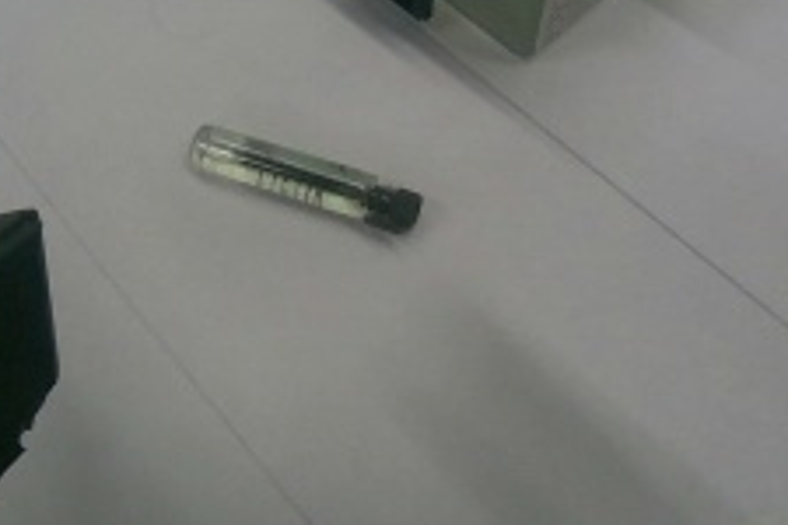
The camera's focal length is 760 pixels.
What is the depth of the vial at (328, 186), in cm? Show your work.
Actual span ≈ 5.4 cm
Edge pixels: (192, 142), (419, 216)
Span in the image = √((419 - 192)² + (216 - 142)²) = 239 px
Distance = focal length × actual span / span in the image = 760 × 5.4 / 239 = 17.2 cm
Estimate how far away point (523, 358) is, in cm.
15.1
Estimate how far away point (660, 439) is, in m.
0.142
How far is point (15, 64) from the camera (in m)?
0.194
